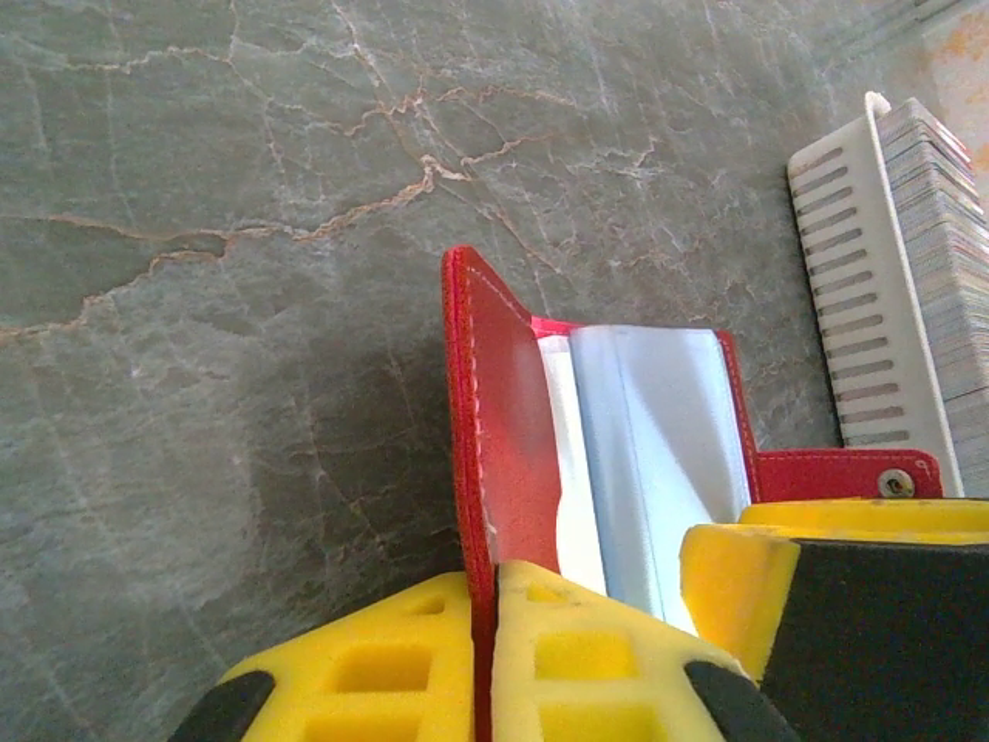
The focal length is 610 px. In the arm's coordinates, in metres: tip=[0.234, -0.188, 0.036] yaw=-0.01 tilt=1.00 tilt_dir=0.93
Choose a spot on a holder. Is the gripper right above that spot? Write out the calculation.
Holder: at (506, 388)
Where the gripper would land: (396, 591)
Gap right in the image ≈ 0.005 m
Gap up in the image ≈ 0.034 m
Image right, in the arm's axes = (cos(yaw), sin(yaw)) = (cos(-0.01), sin(-0.01)) = (1.000, -0.010)
Image up, in the arm's axes = (-sin(yaw), cos(yaw)) = (0.010, 1.000)
Move = gap right × image right + gap up × image up = 0.005 × (1.000, -0.010) + 0.034 × (0.010, 1.000) = (0.005, 0.034) m
Goal = tip + move = (0.234, -0.188) + (0.005, 0.034) = (0.239, -0.154) m
Length of the move = √(0.005² + 0.034²) = 0.034 m
Lined up (within 0.02 m)? 0.034 ≥ 0.02, so no
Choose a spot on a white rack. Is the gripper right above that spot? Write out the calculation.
White rack: at (842, 279)
Where the gripper would land: (396, 591)
Gap right in the image ≈ 0.207 m
Gap up in the image ≈ 0.120 m
Image right, in the arm's axes = (cos(yaw), sin(yaw)) = (cos(-0.01), sin(-0.01)) = (1.000, -0.010)
Image up, in the arm's axes = (-sin(yaw), cos(yaw)) = (0.010, 1.000)
Move = gap right × image right + gap up × image up = 0.207 × (1.000, -0.010) + 0.120 × (0.010, 1.000) = (0.208, 0.118) m
Goal = tip + move = (0.234, -0.188) + (0.208, 0.118) = (0.442, -0.070) m
Length of the move = √(0.208² + 0.118²) = 0.239 m
Lined up (within 0.02 m)? 0.239 ≥ 0.02, so no
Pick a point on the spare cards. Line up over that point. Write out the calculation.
Spare cards: at (946, 263)
Where the gripper would land: (396, 591)
Gap right in the image ≈ 0.207 m
Gap up in the image ≈ 0.113 m
Image right, in the arm's axes = (cos(yaw), sin(yaw)) = (cos(-0.01), sin(-0.01)) = (1.000, -0.010)
Image up, in the arm's axes = (-sin(yaw), cos(yaw)) = (0.010, 1.000)
Move = gap right × image right + gap up × image up = 0.207 × (1.000, -0.010) + 0.113 × (0.010, 1.000) = (0.208, 0.111) m
Goal = tip + move = (0.234, -0.188) + (0.208, 0.111) = (0.442, -0.077) m
Length of the move = √(0.208² + 0.111²) = 0.236 m
Lined up before moving (within 0.02 m)? 0.236 ≥ 0.02, so no
